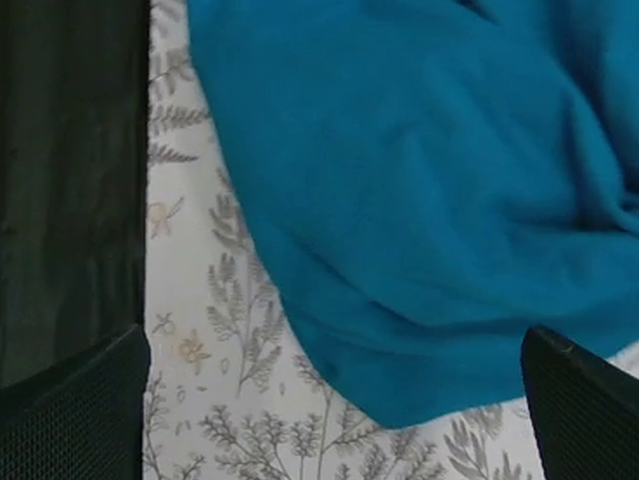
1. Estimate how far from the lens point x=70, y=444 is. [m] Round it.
The range from the camera to point x=70, y=444 is 0.11 m.
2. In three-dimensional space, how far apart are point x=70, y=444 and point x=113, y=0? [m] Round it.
The direct distance between point x=70, y=444 and point x=113, y=0 works out to 0.27 m.
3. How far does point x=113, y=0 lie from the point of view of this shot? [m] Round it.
From where the picture was taken, point x=113, y=0 is about 0.33 m away.
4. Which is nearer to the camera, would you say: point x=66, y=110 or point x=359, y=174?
In the depth comparison of point x=66, y=110 and point x=359, y=174, the closer one is point x=359, y=174.
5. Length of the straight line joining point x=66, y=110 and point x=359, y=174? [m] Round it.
Straight-line distance, point x=66, y=110 to point x=359, y=174: 0.16 m.
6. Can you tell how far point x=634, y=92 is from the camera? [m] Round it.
Point x=634, y=92 appears at a camera distance of 0.24 m.
